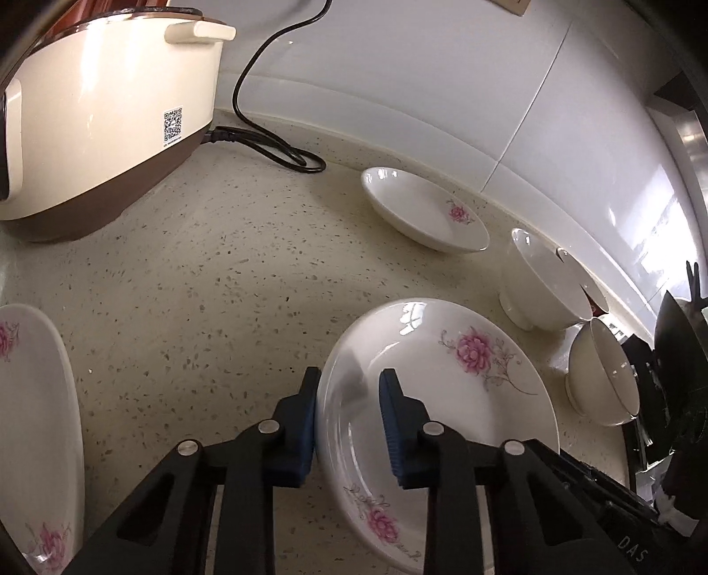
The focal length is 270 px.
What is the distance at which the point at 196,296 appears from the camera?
0.138m

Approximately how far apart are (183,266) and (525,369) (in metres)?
0.228

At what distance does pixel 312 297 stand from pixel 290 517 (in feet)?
0.397

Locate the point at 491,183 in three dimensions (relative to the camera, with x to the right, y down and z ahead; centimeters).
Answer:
(19.3, -16.3, 31.0)

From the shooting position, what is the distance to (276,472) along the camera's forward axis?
0.206 ft

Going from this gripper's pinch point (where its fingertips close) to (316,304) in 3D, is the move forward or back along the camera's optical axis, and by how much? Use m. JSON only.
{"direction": "forward", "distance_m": 0.031}

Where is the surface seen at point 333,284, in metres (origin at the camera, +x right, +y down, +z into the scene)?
(-0.010, -0.013, 0.177)

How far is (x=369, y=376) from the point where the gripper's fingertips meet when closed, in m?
0.010

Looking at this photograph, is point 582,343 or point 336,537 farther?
point 582,343

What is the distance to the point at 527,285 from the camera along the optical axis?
7.04 inches

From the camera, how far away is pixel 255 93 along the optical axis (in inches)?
10.28

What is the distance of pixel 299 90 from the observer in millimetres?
259

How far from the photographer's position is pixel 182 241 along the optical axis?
0.159 meters

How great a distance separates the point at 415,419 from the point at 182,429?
96 mm

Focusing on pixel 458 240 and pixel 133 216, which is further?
pixel 458 240

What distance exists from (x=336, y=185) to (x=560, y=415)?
0.310 metres

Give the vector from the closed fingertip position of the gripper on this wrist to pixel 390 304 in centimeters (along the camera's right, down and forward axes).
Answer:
(2.1, -3.4, 0.9)

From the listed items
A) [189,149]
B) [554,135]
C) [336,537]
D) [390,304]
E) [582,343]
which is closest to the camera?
[336,537]

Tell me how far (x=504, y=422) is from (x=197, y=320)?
190 mm

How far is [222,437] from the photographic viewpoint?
0.323 feet

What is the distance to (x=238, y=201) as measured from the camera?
205 millimetres

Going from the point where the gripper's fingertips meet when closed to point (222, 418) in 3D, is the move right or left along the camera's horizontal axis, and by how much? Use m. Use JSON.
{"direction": "left", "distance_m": 0.055}

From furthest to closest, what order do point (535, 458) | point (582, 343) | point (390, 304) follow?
1. point (582, 343)
2. point (390, 304)
3. point (535, 458)

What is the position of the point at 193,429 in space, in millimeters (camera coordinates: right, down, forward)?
(-67, 54, 95)

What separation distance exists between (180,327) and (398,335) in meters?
0.117

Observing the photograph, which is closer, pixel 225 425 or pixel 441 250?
pixel 225 425

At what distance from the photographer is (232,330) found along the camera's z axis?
13.3 centimetres
